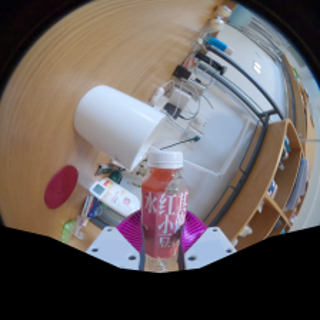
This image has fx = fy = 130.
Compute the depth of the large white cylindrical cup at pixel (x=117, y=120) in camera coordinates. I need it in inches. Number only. 4.1
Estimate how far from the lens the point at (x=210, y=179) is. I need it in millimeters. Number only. 579
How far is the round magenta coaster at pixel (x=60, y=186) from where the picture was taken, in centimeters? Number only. 14.2
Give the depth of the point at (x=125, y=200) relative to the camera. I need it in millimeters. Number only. 338
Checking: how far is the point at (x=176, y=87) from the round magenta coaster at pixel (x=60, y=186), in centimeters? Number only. 47.3
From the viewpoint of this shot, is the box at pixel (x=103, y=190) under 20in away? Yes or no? Yes
